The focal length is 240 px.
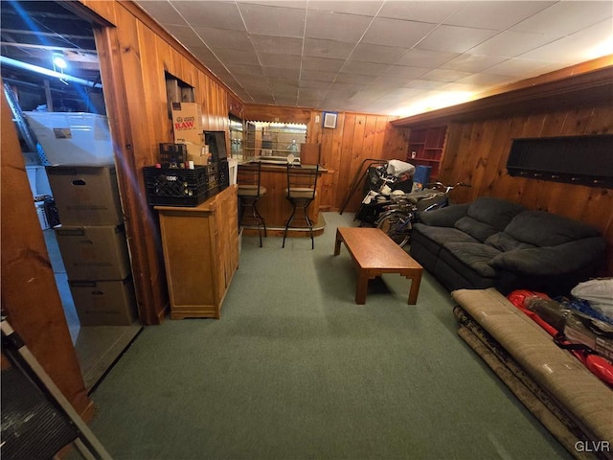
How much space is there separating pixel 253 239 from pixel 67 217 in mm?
2268

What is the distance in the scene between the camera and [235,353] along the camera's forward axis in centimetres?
167

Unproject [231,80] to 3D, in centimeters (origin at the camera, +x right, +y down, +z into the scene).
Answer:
(-105, -209, 336)

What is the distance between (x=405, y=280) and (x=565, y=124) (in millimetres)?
2287

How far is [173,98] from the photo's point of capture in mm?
2145

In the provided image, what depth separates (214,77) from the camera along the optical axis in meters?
3.15

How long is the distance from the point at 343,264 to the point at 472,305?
58.0 inches

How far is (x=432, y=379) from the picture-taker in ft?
5.14

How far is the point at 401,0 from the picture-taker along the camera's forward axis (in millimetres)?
1413

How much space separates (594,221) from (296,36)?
313 cm

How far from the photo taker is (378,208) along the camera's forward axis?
14.7 ft

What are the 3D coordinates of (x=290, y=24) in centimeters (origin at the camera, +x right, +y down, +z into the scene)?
(-12, -151, 177)

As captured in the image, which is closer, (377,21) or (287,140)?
(377,21)

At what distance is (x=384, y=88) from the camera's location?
3336 mm

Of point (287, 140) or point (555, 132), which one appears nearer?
point (555, 132)

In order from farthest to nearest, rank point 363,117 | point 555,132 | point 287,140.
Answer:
1. point 287,140
2. point 363,117
3. point 555,132

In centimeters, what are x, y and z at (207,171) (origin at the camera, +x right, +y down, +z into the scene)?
(-78, -46, 189)

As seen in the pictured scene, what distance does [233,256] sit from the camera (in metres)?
2.49

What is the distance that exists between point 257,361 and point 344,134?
507 centimetres

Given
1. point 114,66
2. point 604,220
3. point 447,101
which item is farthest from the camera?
point 447,101

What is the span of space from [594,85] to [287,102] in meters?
4.13

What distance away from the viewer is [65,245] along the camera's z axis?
164cm

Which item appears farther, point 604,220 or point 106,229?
point 604,220
